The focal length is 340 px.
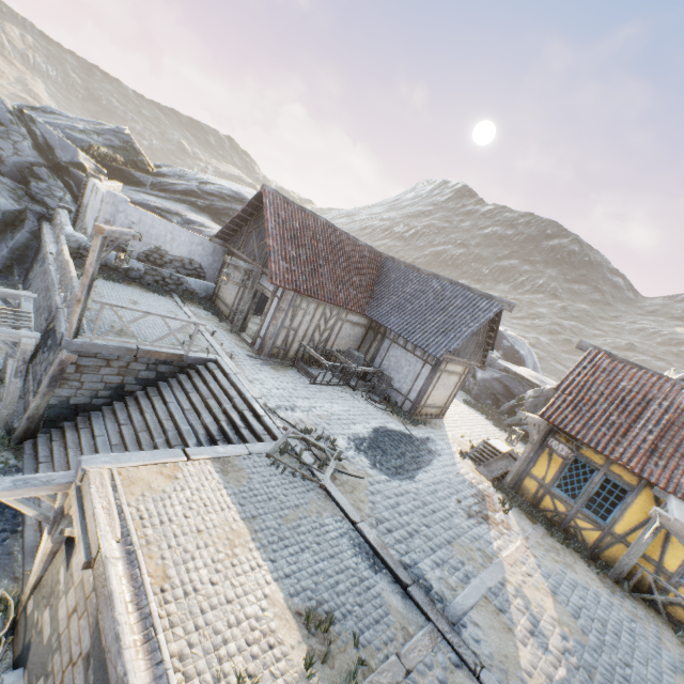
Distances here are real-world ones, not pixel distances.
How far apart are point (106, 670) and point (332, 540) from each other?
3536mm

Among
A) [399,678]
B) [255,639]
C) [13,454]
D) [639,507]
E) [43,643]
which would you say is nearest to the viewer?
[255,639]

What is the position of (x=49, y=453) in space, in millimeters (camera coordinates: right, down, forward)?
(-7565, 2891, 8852)

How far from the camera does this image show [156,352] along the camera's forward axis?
10.1 meters

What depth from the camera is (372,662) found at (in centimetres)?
470

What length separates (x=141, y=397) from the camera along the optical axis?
33.6ft

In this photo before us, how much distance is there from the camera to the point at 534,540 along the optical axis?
9695mm

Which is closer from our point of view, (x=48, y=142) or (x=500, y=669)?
(x=500, y=669)

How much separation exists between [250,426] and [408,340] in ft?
24.8

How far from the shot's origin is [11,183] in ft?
56.4

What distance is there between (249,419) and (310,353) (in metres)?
4.70

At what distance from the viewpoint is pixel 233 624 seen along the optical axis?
437 cm

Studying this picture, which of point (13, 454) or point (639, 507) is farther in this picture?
point (639, 507)

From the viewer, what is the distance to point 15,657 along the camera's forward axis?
550 centimetres

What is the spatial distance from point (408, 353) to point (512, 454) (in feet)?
18.3

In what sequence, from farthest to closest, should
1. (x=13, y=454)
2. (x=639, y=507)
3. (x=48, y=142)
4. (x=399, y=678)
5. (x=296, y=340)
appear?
(x=48, y=142) → (x=296, y=340) → (x=639, y=507) → (x=13, y=454) → (x=399, y=678)

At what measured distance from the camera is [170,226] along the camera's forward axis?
50.1ft

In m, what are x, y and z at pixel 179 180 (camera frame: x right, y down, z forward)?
(-13.80, -13.71, 28.95)

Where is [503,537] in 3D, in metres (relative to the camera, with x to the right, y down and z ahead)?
(4.33, 5.21, 9.14)

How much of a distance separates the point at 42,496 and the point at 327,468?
5.19m

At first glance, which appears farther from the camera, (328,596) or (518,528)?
(518,528)

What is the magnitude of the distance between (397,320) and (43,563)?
12893 millimetres

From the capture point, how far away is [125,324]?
9.27 meters
